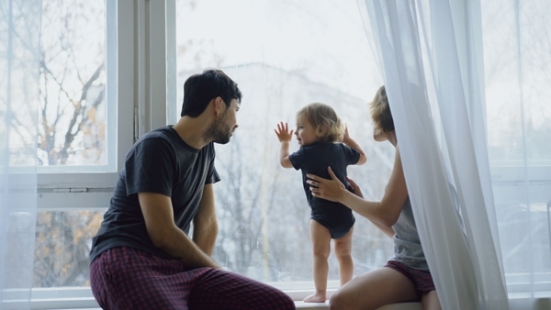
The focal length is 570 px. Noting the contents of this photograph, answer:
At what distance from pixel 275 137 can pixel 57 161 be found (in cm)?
82

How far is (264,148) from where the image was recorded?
7.28ft

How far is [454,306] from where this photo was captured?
70.6 inches

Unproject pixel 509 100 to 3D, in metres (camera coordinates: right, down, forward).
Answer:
(0.80, -0.19, 1.96)

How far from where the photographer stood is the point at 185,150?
6.31 ft

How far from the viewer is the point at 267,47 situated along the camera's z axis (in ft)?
7.23

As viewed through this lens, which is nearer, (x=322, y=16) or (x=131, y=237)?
(x=131, y=237)

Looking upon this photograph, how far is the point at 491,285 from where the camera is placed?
1.84 meters

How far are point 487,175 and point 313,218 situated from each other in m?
0.63

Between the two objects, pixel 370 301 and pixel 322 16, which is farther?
pixel 322 16

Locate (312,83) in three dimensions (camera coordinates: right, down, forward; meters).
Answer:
(0.15, -0.28, 2.24)

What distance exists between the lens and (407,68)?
6.09 feet

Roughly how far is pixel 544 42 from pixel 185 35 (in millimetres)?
1286

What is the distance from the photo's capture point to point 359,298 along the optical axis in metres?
1.88

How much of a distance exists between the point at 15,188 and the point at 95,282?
397 mm

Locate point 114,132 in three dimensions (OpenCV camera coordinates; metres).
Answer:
(-0.61, -0.08, 2.15)

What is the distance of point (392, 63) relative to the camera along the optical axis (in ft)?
6.06

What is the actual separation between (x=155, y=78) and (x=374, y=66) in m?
0.85

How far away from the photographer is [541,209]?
76.8 inches

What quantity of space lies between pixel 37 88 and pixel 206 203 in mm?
688
